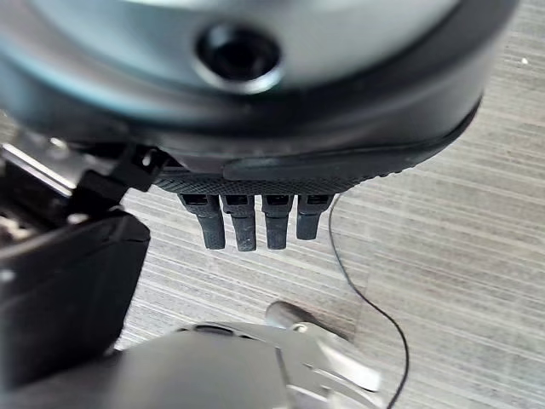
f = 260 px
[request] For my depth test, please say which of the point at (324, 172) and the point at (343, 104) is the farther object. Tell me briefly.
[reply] The point at (324, 172) is further.
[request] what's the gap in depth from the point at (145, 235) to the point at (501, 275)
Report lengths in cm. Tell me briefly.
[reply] Roughly 47.4 cm.
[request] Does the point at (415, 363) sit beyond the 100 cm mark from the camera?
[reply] no
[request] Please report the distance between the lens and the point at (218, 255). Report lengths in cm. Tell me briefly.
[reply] Its depth is about 65.8 cm.
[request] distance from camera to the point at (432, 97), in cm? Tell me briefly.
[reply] It's roughly 5.7 cm from the lens.
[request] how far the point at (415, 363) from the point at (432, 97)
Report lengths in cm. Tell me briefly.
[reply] Close to 65.3 cm.
